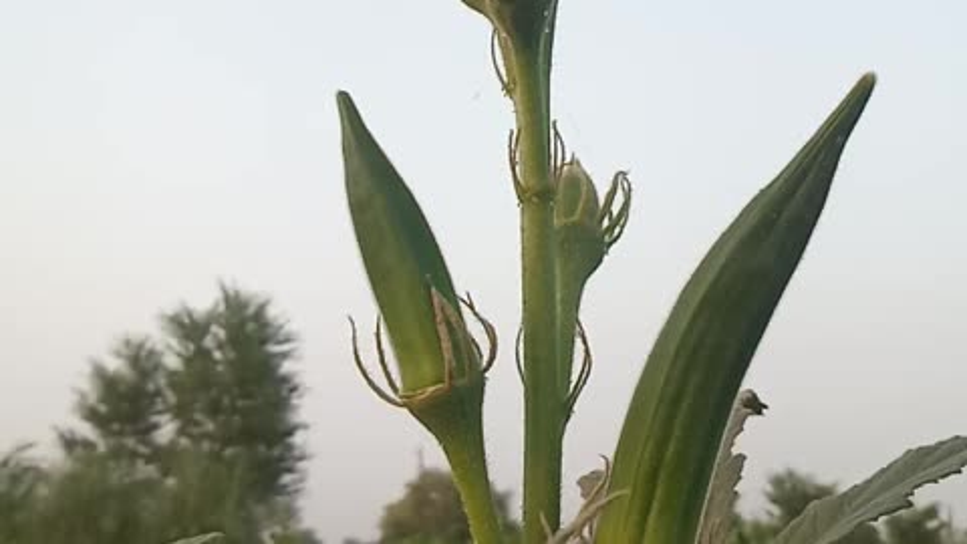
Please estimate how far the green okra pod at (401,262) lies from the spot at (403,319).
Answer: roughly 0.6 inches
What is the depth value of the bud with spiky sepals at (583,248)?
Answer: roughly 24.1 inches
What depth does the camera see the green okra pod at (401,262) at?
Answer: roughly 23.0 inches
